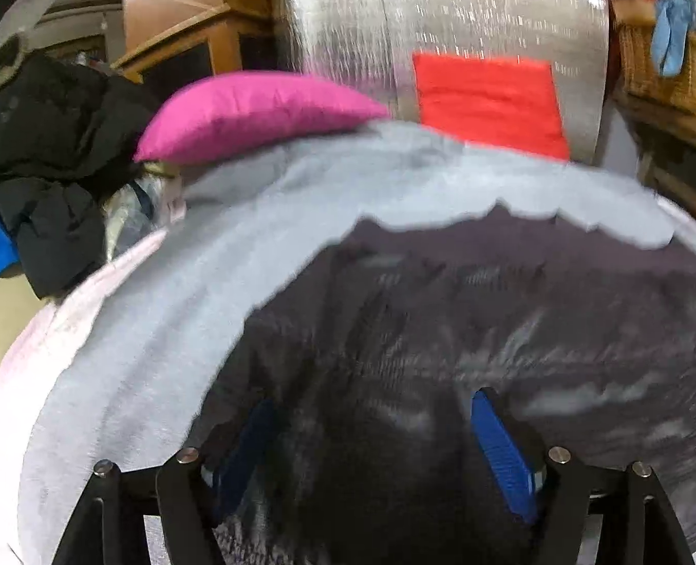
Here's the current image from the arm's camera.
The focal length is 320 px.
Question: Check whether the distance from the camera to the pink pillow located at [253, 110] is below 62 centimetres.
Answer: Yes.

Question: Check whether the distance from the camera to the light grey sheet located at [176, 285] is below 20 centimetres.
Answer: No.

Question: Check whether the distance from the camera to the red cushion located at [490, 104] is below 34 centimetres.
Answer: No.

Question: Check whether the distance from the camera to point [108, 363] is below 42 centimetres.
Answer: Yes.

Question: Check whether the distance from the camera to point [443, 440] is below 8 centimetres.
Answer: No.

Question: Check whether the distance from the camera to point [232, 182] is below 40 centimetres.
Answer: No.

